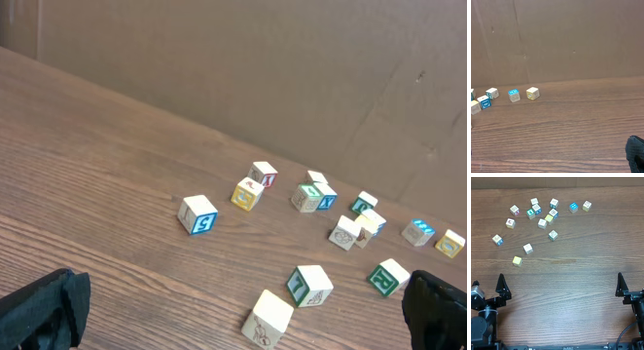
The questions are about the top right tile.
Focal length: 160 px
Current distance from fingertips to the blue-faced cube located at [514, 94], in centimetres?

About 43.1 centimetres

